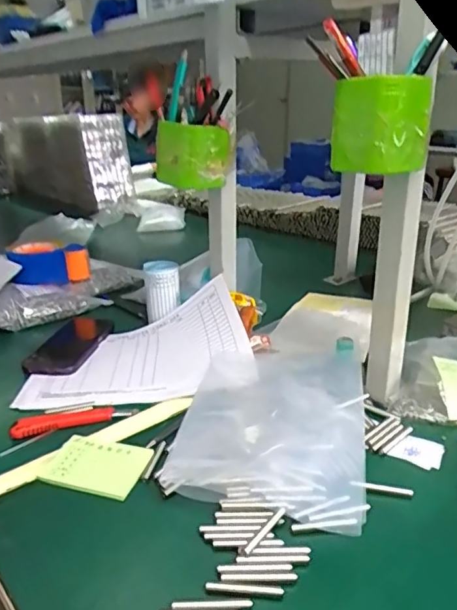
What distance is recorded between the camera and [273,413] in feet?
1.898

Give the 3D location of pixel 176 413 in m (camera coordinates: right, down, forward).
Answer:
(-0.062, 0.130, 0.628)

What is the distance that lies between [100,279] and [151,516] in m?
0.598

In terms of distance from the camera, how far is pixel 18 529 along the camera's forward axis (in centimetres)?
46.6

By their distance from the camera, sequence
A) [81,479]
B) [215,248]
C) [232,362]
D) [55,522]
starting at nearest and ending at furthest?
[55,522] → [81,479] → [232,362] → [215,248]

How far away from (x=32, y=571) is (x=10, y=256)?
64.8 cm

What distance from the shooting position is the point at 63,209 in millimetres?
1679

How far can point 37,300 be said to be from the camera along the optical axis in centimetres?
90.2

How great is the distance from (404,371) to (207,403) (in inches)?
10.00

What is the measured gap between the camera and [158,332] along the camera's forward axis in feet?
2.684

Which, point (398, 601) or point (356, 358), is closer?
point (398, 601)

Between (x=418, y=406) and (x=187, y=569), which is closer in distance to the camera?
(x=187, y=569)

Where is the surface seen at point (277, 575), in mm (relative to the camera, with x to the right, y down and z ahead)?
(38, 210, 404)

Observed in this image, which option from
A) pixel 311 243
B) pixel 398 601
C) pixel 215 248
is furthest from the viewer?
pixel 311 243

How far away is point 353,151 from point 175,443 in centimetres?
33.7

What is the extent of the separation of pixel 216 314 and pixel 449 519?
42.0 cm

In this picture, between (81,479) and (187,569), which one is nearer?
(187,569)

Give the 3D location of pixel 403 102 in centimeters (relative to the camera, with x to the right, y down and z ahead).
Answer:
(15.5, -17.9, 46.2)

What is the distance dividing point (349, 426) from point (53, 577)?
32.6cm

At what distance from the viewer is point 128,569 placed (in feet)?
1.383

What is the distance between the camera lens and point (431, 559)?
41.5 centimetres

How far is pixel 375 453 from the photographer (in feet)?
1.772

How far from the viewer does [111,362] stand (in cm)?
75.3
